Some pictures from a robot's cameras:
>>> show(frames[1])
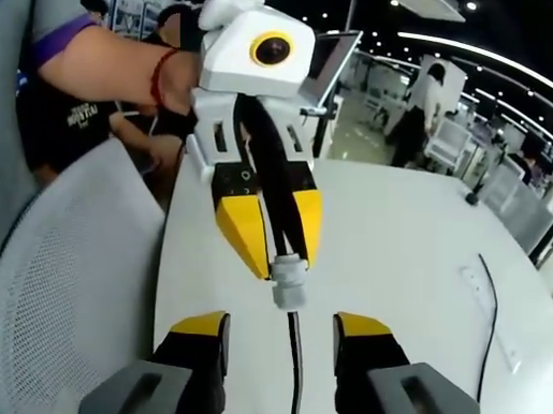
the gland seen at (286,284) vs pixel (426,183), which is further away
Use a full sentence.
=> From the camera's viewpoint, the farther of the gland seen at (286,284) and pixel (426,183) is pixel (426,183).
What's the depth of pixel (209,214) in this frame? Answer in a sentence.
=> The distance between the camera and pixel (209,214) comes out to 15.6 inches.
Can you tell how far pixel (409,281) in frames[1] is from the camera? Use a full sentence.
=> By my estimate, pixel (409,281) in frames[1] is 13.4 inches from the camera.
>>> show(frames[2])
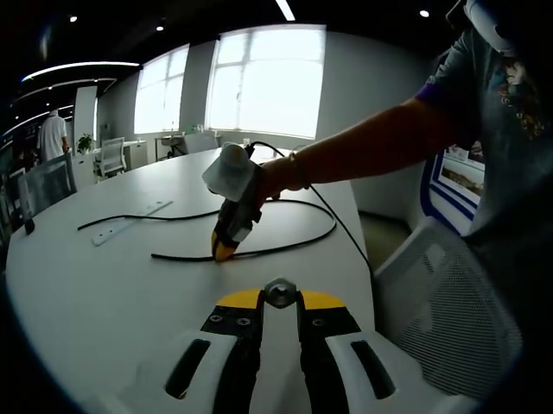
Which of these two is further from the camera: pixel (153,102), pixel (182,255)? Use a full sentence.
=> Given pixel (153,102) and pixel (182,255), the farther one from the lens is pixel (153,102).
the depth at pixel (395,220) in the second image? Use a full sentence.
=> The distance between the lens and pixel (395,220) in the second image is 92.4 inches.
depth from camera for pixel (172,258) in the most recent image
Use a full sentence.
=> The camera sees pixel (172,258) in the most recent image at a depth of 11.7 inches.
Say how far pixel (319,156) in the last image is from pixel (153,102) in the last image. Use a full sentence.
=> The direct distance between pixel (319,156) in the last image and pixel (153,102) in the last image works out to 184.0 inches.
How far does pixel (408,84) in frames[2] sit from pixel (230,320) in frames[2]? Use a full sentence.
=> Measured in 3D, the distance from pixel (230,320) in frames[2] to pixel (408,84) in frames[2] is 109.1 inches.
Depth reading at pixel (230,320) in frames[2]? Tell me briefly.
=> Pixel (230,320) in frames[2] is at a depth of 2.8 inches.
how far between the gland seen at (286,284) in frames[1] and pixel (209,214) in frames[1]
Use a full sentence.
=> The gland seen at (286,284) in frames[1] and pixel (209,214) in frames[1] sit about 12.1 inches from each other.
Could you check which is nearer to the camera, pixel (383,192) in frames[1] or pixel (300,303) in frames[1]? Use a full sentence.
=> Of pixel (383,192) in frames[1] and pixel (300,303) in frames[1], the one in front from the camera's view is pixel (300,303) in frames[1].
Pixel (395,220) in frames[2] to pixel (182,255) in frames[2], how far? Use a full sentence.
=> distance from pixel (395,220) in frames[2] to pixel (182,255) in frames[2] is roughly 109.7 inches
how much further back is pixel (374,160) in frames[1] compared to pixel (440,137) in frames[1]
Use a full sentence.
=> Pixel (374,160) in frames[1] is more remote from the camera than pixel (440,137) in frames[1] by 29.2 inches.
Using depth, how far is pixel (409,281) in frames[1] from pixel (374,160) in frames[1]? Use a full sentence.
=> The distance from pixel (409,281) in frames[1] to pixel (374,160) in frames[1] is 112.3 inches.
